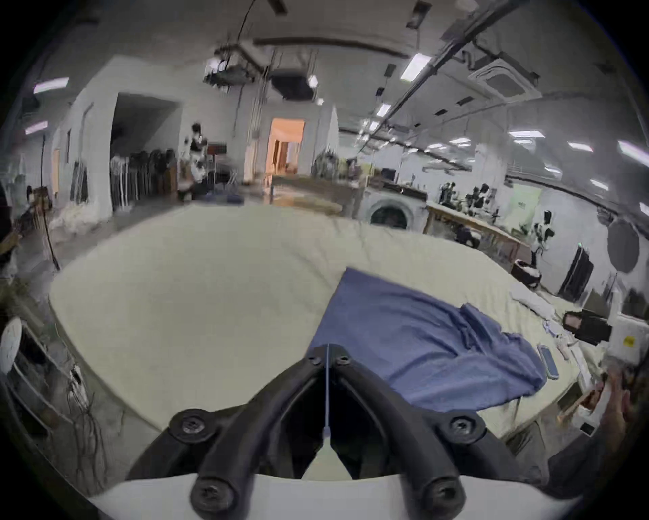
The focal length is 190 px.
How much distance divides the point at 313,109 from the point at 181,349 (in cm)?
701.1

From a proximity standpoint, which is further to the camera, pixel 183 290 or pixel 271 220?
pixel 271 220

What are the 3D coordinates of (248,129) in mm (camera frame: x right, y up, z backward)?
(-2347, 4034, -4750)

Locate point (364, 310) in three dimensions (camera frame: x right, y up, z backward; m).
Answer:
(0.086, -0.110, -0.406)

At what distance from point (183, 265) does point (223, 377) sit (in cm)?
33.0

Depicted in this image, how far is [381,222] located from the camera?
169.3cm

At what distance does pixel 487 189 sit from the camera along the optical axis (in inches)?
125.53

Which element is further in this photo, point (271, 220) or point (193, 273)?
point (271, 220)

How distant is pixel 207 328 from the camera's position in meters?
0.28

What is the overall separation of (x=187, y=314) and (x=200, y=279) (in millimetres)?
112

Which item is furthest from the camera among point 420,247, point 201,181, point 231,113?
point 231,113

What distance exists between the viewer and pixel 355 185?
163.0 centimetres

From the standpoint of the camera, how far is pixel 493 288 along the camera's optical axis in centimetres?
62.7

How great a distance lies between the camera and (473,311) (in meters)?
0.43

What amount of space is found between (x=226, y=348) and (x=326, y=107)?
7.02 metres

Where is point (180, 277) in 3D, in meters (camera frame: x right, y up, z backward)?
(-0.341, -0.040, -0.372)

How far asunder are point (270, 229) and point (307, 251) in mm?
206

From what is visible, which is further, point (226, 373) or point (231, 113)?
point (231, 113)

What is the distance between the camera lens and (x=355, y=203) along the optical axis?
1690mm

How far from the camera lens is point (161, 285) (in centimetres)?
33.0

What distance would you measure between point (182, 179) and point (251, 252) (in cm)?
502.9

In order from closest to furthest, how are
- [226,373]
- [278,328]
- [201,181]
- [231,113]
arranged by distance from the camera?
[226,373] → [278,328] → [201,181] → [231,113]

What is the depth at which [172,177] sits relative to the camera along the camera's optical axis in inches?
132.24
